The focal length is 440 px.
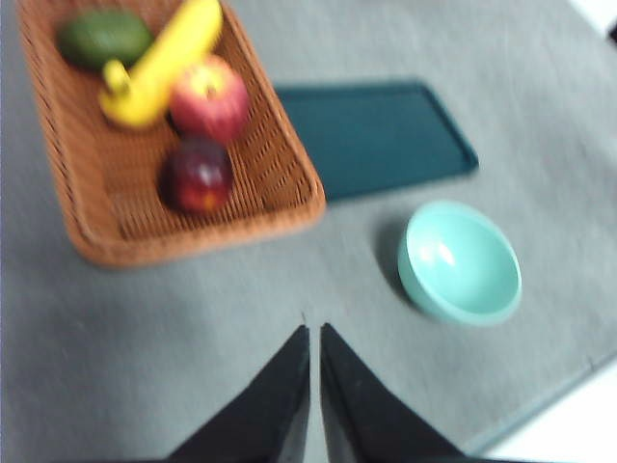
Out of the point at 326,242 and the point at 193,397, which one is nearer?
the point at 193,397

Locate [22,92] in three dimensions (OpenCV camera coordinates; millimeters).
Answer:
(-266, -127, 399)

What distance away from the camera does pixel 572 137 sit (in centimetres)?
67.6

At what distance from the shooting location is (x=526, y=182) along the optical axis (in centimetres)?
58.2

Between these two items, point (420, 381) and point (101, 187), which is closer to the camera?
point (101, 187)

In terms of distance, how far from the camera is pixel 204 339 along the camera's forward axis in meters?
0.345

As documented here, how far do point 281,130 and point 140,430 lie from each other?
26.3cm

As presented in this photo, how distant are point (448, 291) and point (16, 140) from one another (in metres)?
0.419

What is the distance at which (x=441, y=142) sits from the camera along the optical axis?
561mm

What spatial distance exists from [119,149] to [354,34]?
1.264 feet

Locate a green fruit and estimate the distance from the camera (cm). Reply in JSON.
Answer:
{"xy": [102, 37], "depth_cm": 39.1}

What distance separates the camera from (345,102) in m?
0.538

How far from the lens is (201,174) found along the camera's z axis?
0.340 metres

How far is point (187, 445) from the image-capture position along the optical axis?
0.071 meters

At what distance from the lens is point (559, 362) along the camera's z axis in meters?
0.452

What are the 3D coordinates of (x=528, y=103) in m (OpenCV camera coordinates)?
(0.330, -0.199, 0.683)

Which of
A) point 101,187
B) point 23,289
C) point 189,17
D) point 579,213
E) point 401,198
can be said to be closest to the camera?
point 23,289
